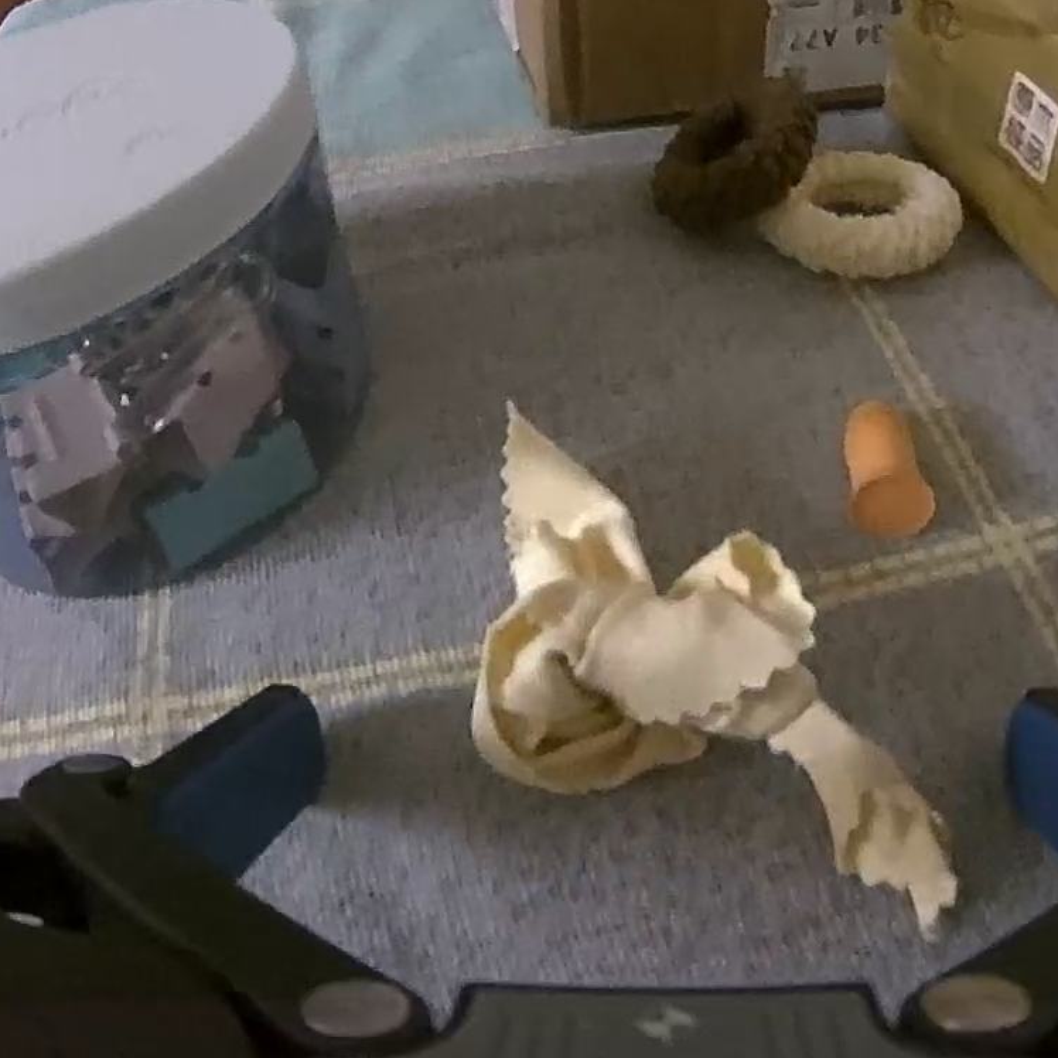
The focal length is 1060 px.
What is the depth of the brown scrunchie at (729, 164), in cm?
23.1
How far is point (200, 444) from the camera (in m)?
0.161
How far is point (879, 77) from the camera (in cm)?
27.6
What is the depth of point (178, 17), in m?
0.174
